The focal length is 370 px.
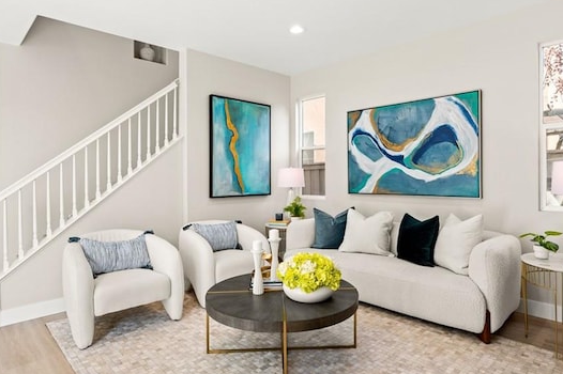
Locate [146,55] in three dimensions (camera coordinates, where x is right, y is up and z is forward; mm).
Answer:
(-1913, 1873, 5243)

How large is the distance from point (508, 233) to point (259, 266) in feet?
7.84

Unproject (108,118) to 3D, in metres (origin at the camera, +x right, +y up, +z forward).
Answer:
(-2.24, 0.90, 4.83)

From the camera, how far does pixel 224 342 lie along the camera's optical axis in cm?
280

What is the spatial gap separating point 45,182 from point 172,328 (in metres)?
2.39

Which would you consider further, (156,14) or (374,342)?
(156,14)

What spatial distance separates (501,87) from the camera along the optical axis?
11.0 feet

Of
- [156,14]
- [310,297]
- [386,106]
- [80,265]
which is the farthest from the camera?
[386,106]

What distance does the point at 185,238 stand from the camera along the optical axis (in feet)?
12.5

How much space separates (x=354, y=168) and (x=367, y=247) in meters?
1.24

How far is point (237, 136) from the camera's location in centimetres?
478

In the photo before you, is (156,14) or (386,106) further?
(386,106)

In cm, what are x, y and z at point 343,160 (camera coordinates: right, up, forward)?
(81, 34, 475)

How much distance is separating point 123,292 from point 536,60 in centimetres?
399

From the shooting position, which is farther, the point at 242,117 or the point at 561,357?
the point at 242,117

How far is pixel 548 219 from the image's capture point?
10.1 feet

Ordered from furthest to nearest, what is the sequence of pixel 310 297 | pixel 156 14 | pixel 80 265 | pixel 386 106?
pixel 386 106, pixel 156 14, pixel 80 265, pixel 310 297

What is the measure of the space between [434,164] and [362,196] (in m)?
1.01

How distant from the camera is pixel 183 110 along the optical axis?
14.4ft

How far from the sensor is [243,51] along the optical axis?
14.5 feet

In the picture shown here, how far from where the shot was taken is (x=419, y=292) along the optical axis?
2966 millimetres

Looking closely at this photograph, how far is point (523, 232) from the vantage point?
325cm

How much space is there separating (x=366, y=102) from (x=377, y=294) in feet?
7.74
